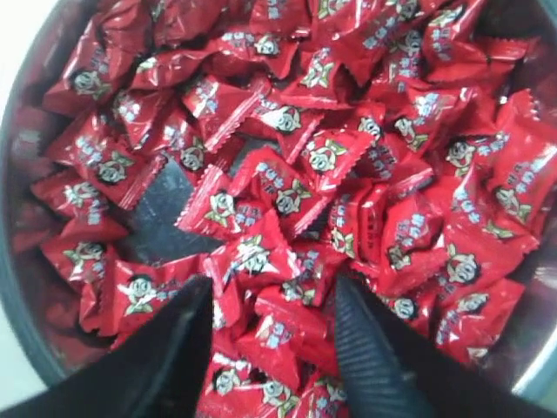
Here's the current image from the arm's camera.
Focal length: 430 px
Prompt: How far the fingers are from the bowl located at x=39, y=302 in cm? Tell me briefly.
Response: I'd put it at 10.9 cm.

Prompt: Along the approach axis only, how far from the fingertips to the cartoon-face candy located at x=463, y=267 in cm? Tell me briefly.
Response: Roughly 4.1 cm ahead of the tips.

Prompt: Which way is the cartoon-face candy located at x=463, y=267 from the fingertips, left or right, and how far in cm? Tell me briefly.
Response: Should be 7.1 cm right.

